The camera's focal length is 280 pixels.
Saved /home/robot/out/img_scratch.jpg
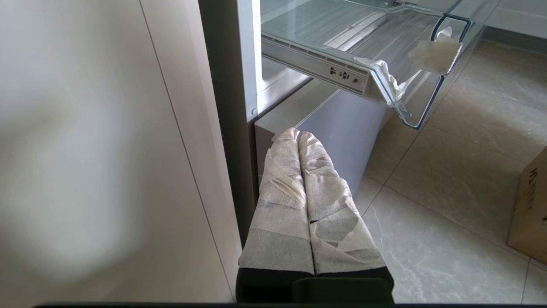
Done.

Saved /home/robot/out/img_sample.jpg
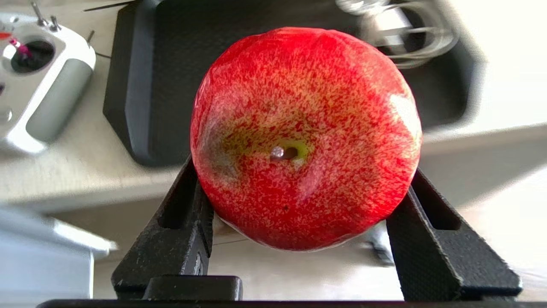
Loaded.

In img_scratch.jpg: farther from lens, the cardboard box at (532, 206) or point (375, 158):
Point (375, 158).
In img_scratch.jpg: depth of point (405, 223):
124.1cm.
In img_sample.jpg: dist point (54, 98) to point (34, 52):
7.6cm.
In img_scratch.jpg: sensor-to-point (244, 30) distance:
35.8cm.
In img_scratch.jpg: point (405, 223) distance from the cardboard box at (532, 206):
47.6cm.
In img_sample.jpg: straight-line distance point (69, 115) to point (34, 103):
4.7cm.
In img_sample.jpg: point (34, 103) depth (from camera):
30.4cm.
